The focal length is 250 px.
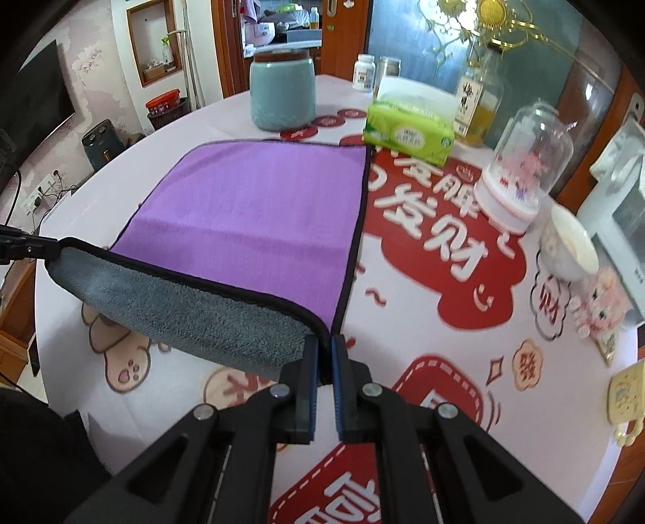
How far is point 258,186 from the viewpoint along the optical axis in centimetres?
27.3

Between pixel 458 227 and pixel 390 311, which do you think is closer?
pixel 390 311

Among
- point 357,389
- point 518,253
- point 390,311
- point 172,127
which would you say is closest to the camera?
point 357,389

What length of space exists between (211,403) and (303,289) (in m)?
0.12

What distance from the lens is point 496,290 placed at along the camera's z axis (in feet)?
0.73

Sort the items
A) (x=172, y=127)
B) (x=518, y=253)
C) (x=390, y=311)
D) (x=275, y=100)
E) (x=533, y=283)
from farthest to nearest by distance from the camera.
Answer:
(x=172, y=127), (x=275, y=100), (x=518, y=253), (x=533, y=283), (x=390, y=311)

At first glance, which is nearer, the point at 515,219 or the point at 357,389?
the point at 357,389

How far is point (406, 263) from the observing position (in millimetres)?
234

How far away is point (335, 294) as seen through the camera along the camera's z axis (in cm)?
21.1

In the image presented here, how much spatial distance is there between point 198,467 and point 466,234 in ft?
1.03

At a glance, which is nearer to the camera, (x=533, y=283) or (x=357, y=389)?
(x=357, y=389)

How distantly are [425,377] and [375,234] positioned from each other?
0.485 feet

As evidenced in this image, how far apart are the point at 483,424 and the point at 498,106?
52.1 cm

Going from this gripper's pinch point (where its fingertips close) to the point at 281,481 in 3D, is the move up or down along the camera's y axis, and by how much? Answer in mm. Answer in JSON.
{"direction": "down", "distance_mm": 117}

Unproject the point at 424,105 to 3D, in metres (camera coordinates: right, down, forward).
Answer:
(0.152, -0.259, 0.282)

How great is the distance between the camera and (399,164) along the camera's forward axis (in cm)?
31.8

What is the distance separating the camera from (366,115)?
0.40 m

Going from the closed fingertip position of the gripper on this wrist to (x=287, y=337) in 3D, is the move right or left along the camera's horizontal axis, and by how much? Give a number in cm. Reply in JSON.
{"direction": "left", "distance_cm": 1.9}

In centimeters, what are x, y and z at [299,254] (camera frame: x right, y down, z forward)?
(-2.2, -2.1, 22.8)

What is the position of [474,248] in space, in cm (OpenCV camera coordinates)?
(17.6, -3.3, 24.9)

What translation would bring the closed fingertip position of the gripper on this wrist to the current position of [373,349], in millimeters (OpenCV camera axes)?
(40, 22, 63)

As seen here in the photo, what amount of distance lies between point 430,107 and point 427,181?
0.13 metres

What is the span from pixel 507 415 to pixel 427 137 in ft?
1.17

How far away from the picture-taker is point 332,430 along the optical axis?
0.522ft

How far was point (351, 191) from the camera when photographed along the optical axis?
27.3 cm

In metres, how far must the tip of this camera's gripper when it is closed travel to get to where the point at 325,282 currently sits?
0.09

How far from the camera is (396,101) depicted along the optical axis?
0.962 ft
